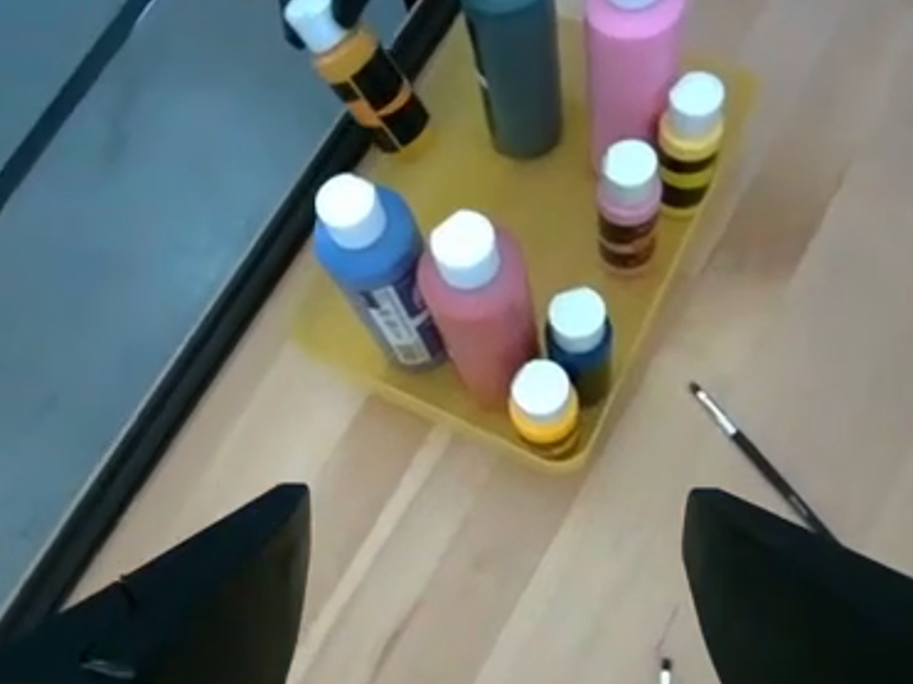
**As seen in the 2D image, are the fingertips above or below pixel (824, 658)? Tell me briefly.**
The fingertips appear above pixel (824, 658) in the 2D image.

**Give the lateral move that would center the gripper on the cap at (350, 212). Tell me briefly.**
0.04 m left or so.

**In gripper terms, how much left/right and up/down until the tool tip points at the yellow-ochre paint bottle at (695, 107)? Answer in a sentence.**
That's 0.13 m right and 0.05 m up.

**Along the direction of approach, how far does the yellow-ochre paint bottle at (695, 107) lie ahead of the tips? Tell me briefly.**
Around 0.33 m forward.

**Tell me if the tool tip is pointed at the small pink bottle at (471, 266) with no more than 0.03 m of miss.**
Yes.

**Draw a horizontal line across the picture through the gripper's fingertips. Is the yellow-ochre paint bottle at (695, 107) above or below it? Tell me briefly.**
The yellow-ochre paint bottle at (695, 107) appears above the gripper's fingertips in the picture.

